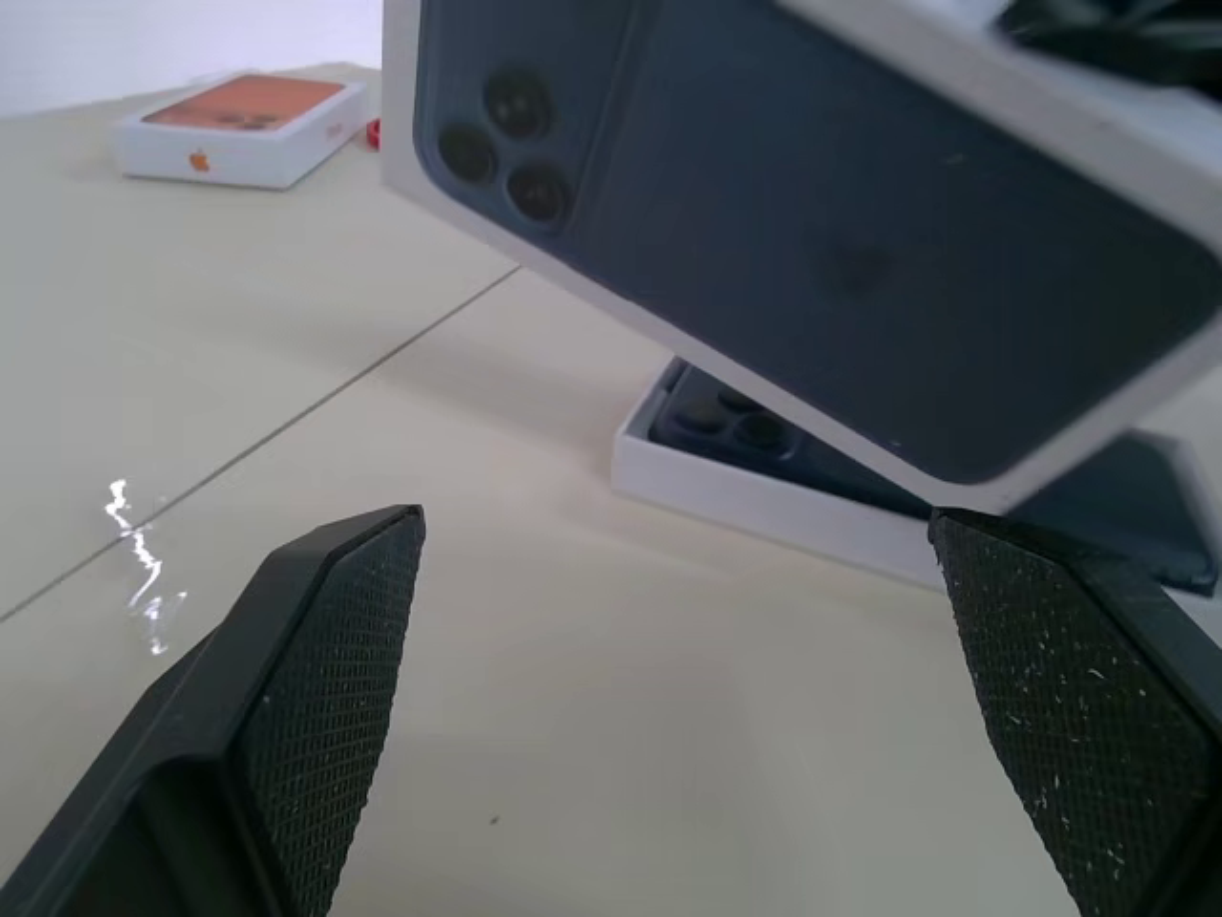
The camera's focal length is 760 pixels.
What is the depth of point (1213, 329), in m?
0.11
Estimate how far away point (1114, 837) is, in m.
0.07
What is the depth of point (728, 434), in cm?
22.4
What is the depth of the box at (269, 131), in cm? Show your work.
Physical size ≈ 13.2 cm
Edge pixels: (123, 119), (348, 138)
Apparent size = √((348 - 123)² + (138 - 119)²) = 226 px
Distance from the camera = focal length × physical size / apparent size = 760 × 13.2 / 226 = 44.4 cm
